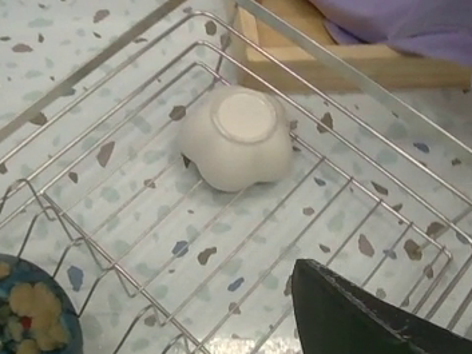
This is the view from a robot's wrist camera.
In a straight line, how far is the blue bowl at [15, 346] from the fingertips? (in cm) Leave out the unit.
17.1
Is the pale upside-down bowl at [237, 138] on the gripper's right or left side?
right
